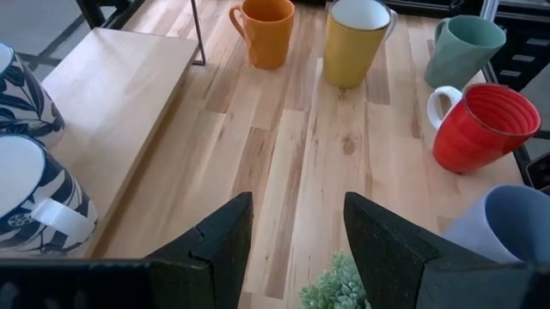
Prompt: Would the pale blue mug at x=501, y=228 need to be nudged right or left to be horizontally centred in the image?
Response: left

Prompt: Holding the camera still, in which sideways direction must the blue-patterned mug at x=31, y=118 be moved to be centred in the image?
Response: right

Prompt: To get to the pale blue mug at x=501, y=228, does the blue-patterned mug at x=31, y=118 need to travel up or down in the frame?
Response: down

